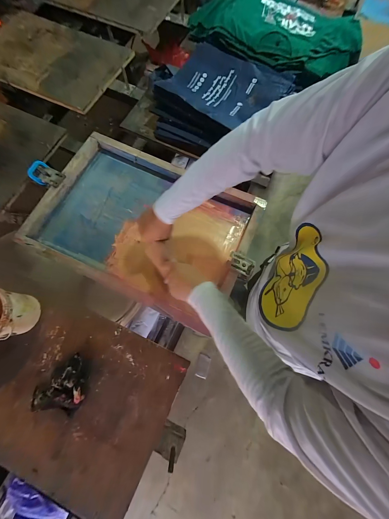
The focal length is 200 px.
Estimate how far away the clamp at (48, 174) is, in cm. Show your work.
Endpoints: (29, 166), (59, 184)
True span ≈ 11.8 cm
Apparent span = √((59 − 29)² + (184 − 166)²) = 35 px
Distance = focal length × true span / apparent span = 200 × 11.8 / 35 = 67.4 cm
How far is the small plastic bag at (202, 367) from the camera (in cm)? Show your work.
Endpoints: (205, 353), (199, 378)
True span ≈ 17.0 cm
Apparent span = √((205 − 199)² + (378 − 353)²) = 26 px
Distance = focal length × true span / apparent span = 200 × 17.0 / 26 = 130.8 cm
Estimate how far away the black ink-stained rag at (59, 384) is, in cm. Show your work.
Endpoints: (85, 356), (32, 411)
True span ≈ 19.4 cm
Apparent span = √((85 − 32)² + (411 − 356)²) = 76 px
Distance = focal length × true span / apparent span = 200 × 19.4 / 76 = 51.1 cm
